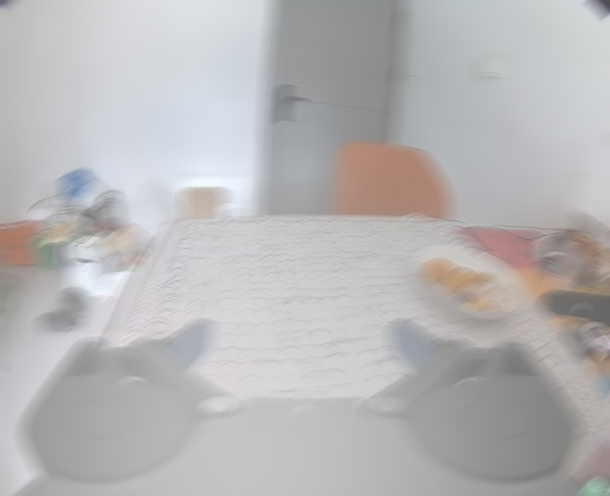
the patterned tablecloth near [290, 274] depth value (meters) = 0.43
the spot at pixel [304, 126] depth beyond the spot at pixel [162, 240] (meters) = 1.16
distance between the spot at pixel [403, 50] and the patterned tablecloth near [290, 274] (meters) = 1.91
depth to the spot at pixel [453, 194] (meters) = 1.28
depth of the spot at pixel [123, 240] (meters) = 1.50
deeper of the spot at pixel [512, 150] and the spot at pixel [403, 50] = spot at pixel [403, 50]
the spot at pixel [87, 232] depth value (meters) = 1.39
